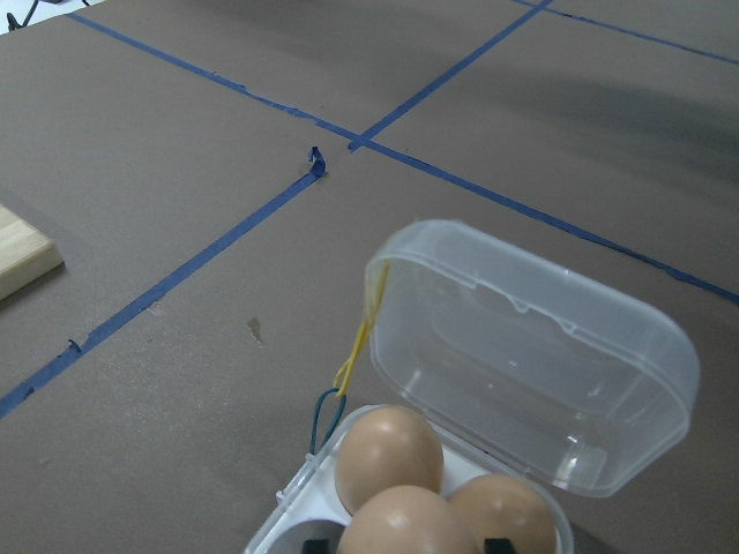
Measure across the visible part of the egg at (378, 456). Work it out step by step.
Physical span ≈ 4.0 cm
Edge pixels: (336, 467), (439, 442)
Span in pixels = √((439 − 336)² + (467 − 442)²) = 106 px
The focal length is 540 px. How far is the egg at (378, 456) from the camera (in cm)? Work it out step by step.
Distance = focal length × physical span ÷ span in pixels = 540 × 4.0 ÷ 106 = 20.4 cm
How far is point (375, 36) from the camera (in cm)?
60.0
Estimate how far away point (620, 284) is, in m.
0.347
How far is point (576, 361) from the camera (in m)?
0.201
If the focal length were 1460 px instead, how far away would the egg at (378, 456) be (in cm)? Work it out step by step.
Distance = focal length × physical span ÷ span in pixels = 1460 × 4.0 ÷ 106 = 55.1 cm
